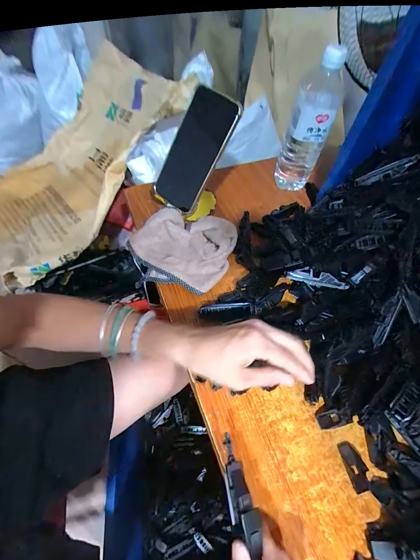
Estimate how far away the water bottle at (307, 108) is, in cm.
44.5
